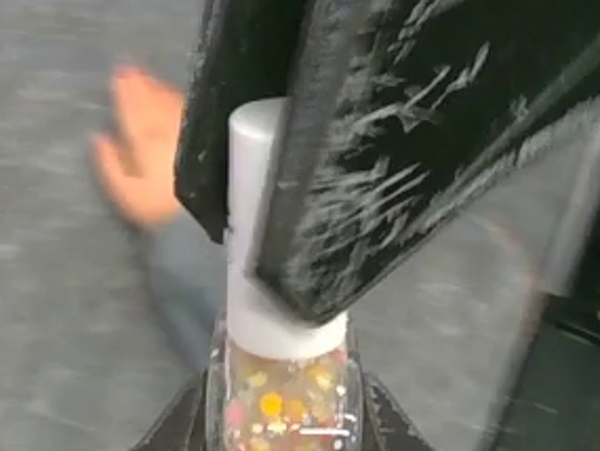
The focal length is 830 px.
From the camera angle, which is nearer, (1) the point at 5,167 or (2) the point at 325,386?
(2) the point at 325,386

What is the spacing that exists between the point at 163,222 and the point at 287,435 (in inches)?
17.04

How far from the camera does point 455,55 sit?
8.7cm

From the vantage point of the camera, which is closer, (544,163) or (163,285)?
(163,285)

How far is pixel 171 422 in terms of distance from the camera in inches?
5.00

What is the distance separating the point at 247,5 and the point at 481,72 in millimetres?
27

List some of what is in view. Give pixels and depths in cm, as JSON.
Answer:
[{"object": "cap", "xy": [266, 161], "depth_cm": 9.6}]

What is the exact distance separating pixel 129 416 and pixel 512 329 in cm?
26.0

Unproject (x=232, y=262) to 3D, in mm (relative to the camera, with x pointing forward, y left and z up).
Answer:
(104, 8, -5)

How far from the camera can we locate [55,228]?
1.844 feet

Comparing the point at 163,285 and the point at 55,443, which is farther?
the point at 163,285

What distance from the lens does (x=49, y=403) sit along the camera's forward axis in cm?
48.0

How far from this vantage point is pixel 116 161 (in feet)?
1.912

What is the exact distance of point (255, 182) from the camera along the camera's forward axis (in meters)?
0.097

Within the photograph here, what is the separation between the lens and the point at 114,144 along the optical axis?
59.8cm

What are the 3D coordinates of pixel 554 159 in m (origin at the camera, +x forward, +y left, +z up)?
(0.668, -0.205, 0.052)

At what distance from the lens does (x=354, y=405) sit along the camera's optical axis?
0.111m

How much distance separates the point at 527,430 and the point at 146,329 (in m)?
0.248
